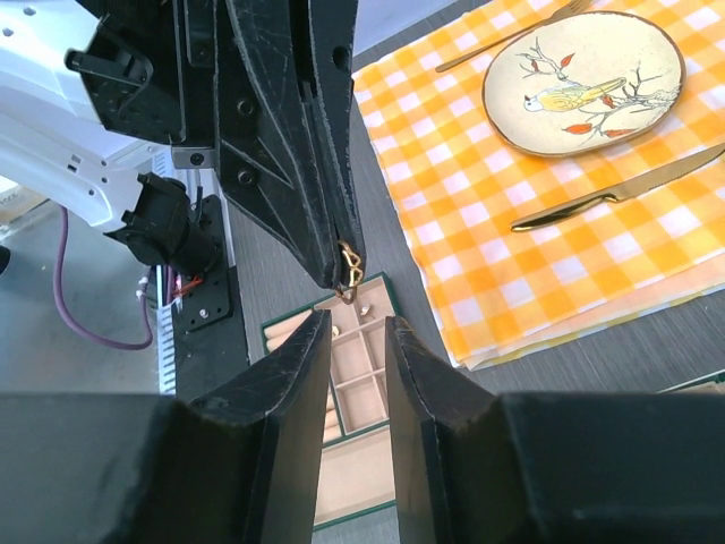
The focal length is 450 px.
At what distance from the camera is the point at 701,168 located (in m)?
0.413

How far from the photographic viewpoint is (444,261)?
18.11 inches

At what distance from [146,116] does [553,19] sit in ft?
1.650

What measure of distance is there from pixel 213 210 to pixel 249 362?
9.31 inches

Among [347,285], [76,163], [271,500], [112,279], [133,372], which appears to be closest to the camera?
[271,500]

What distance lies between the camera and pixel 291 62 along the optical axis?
0.510 feet

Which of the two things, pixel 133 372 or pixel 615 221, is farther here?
pixel 133 372

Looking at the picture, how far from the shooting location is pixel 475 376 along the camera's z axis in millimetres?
417

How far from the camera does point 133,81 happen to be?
26.0 cm

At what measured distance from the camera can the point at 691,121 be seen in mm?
433

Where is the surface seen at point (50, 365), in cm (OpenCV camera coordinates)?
(-45.1, 13.5, 63.1)

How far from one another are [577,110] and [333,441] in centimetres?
42.9

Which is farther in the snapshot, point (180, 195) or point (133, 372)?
point (133, 372)

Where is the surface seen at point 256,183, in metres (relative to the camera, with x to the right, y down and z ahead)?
(-0.048, -0.039, 0.196)

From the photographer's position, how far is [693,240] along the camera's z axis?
38.9 centimetres

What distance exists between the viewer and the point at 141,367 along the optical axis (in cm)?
56.8

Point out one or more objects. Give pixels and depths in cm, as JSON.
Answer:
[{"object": "knife", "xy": [613, 194], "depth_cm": 43.3}, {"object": "bird plate", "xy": [582, 81], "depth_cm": 49.0}]

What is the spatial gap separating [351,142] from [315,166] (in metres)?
0.460
